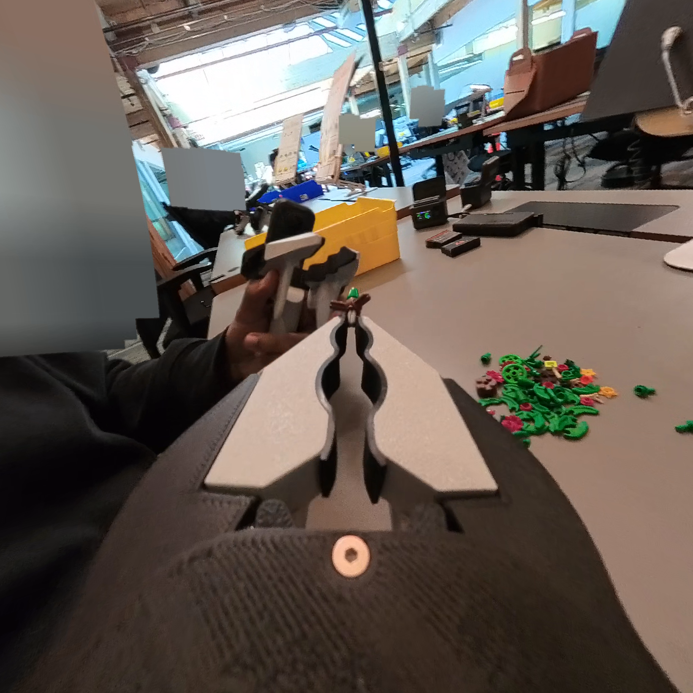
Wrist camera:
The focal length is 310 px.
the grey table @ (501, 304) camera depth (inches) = 13.8
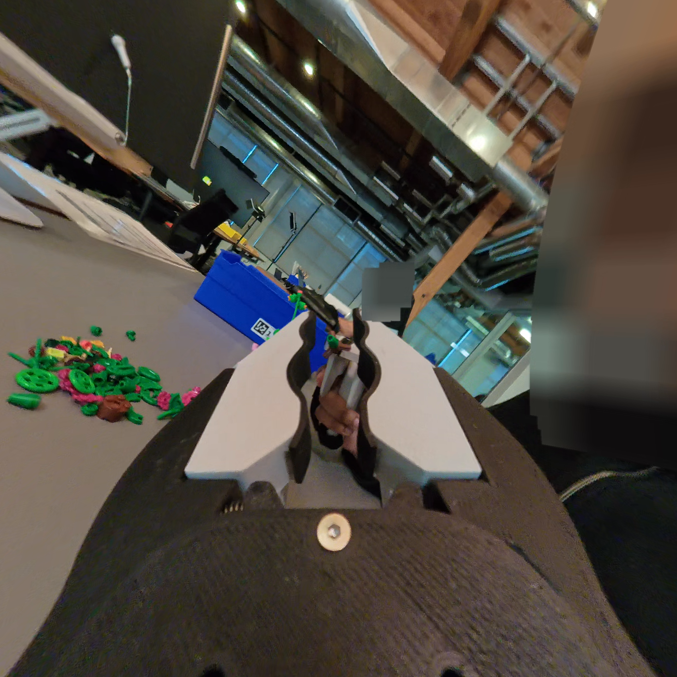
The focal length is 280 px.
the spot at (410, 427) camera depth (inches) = 2.9
